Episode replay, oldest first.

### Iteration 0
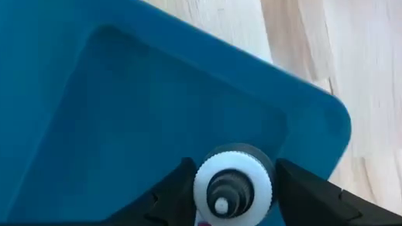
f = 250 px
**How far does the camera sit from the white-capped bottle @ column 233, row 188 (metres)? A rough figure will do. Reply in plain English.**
The depth of the white-capped bottle @ column 233, row 188 is 0.08 m.

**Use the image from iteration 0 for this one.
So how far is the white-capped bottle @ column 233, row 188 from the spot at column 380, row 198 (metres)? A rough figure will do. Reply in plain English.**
The segment joining the white-capped bottle @ column 233, row 188 and the spot at column 380, row 198 has a length of 0.17 m.

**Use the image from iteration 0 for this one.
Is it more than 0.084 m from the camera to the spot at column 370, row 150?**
Yes


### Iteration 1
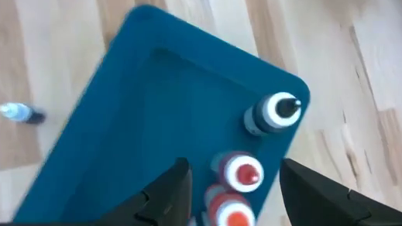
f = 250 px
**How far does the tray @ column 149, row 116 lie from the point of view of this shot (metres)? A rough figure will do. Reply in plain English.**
The z-distance from the camera to the tray @ column 149, row 116 is 0.29 m.


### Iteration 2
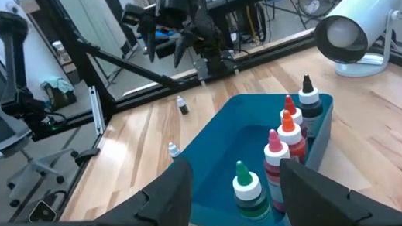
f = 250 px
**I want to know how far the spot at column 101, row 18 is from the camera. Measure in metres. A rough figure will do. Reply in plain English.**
From where the picture was taken, the spot at column 101, row 18 is about 4.72 m away.

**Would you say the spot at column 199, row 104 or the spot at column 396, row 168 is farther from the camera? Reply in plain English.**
Measured from the camera, the farther of the spot at column 199, row 104 and the spot at column 396, row 168 is the spot at column 199, row 104.

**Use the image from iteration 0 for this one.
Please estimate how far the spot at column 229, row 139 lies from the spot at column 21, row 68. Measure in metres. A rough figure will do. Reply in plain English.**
The distance of the spot at column 229, row 139 from the spot at column 21, row 68 is about 0.14 m.

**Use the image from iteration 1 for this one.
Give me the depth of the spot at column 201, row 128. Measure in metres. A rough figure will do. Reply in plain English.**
The z-distance from the camera to the spot at column 201, row 128 is 0.29 m.

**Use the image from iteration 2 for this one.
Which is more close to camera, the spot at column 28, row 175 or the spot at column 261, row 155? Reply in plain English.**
Of the spot at column 28, row 175 and the spot at column 261, row 155, the one in front from the camera's view is the spot at column 261, row 155.

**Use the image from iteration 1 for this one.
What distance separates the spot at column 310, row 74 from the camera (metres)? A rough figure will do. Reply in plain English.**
The picture puts the spot at column 310, row 74 at a depth of 0.31 m.

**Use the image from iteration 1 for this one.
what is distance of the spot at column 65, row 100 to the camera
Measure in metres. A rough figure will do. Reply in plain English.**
From where the picture was taken, the spot at column 65, row 100 is about 0.29 m away.

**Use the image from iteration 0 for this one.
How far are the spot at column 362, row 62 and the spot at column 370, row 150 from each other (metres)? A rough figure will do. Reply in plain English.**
From the spot at column 362, row 62 to the spot at column 370, row 150 it is 0.07 m.

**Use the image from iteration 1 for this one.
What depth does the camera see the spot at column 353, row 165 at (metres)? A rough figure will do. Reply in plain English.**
In camera coordinates, the spot at column 353, row 165 has a depth of 0.29 m.

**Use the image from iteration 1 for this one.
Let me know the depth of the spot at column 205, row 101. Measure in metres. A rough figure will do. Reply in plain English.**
Measured from the camera, the spot at column 205, row 101 is 0.29 m away.

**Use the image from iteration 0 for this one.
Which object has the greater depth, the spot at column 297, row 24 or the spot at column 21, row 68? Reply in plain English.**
Between the spot at column 21, row 68 and the spot at column 297, row 24, the one that lies farther from the camera is the spot at column 297, row 24.

